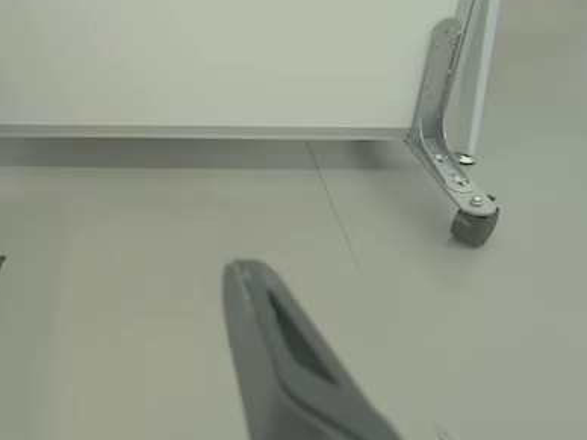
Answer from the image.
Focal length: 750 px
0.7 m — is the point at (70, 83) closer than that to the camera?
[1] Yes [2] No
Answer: [2]
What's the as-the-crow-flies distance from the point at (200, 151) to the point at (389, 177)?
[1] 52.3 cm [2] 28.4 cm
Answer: [2]
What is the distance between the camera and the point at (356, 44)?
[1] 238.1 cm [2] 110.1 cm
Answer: [2]
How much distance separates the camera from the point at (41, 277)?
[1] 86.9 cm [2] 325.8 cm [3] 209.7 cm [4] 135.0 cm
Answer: [1]
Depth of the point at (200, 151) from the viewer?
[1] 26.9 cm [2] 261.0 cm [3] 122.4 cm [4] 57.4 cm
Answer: [3]
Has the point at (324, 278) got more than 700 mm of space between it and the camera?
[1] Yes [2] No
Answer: [1]
